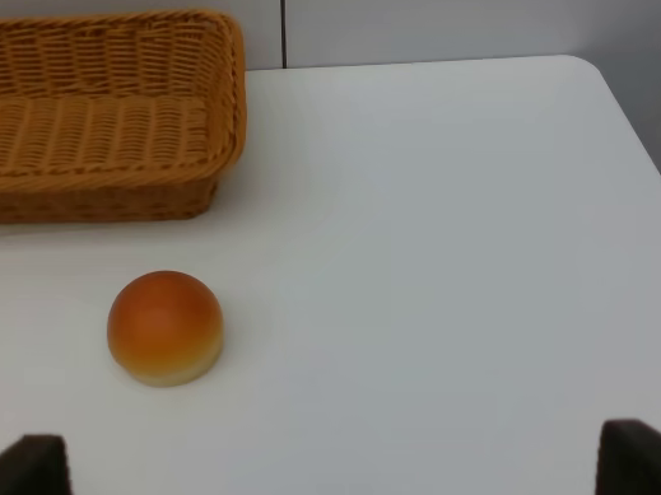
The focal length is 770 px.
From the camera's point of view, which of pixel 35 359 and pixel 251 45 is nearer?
pixel 35 359

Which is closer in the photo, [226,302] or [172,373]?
[172,373]

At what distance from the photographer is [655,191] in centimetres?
56.8

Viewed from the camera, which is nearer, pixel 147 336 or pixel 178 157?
pixel 147 336

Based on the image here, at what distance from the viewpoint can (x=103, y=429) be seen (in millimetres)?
421

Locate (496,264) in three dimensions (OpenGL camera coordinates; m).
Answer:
(0.109, -0.011, -0.514)

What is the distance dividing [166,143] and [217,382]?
0.21 m

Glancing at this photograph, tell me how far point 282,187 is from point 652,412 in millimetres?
281

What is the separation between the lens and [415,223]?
53.9 centimetres

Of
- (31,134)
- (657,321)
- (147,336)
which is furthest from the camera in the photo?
(31,134)

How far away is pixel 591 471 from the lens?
1.341ft

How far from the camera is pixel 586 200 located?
22.00 inches

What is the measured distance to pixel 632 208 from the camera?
21.85 inches

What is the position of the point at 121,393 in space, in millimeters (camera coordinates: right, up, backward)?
(-118, -83, -437)

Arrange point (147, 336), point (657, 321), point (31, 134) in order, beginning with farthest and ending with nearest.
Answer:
point (31, 134) > point (657, 321) > point (147, 336)

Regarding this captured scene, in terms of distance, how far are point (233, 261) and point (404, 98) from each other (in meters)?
0.22

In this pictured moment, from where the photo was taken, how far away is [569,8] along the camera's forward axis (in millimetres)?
648

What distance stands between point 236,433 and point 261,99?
304mm

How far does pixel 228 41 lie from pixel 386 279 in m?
0.20

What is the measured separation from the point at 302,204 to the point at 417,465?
211mm

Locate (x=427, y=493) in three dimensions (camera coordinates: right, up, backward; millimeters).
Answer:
(50, -127, -400)

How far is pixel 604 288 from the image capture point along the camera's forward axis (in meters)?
0.50

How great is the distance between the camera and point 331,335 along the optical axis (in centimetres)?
46.9
